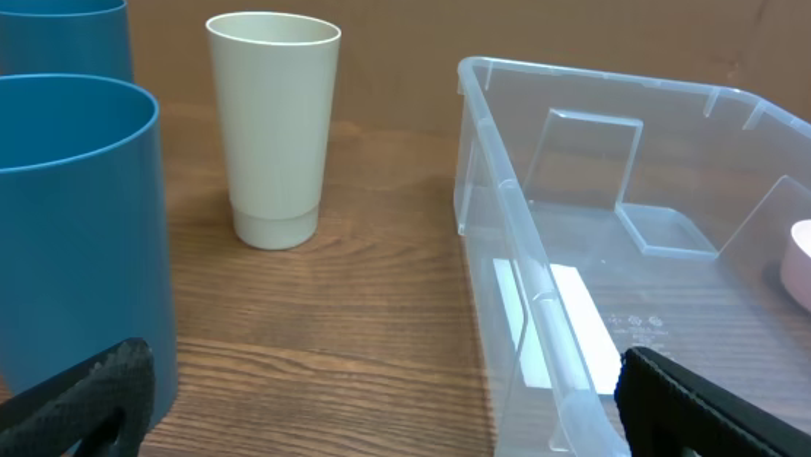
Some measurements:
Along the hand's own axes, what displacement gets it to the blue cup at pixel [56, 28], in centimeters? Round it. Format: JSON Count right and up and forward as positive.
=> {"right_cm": -21, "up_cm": 4, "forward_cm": 24}
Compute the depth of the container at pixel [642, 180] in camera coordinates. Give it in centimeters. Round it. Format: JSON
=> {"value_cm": 45}
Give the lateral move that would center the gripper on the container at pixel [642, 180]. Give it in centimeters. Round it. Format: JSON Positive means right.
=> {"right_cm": 24}
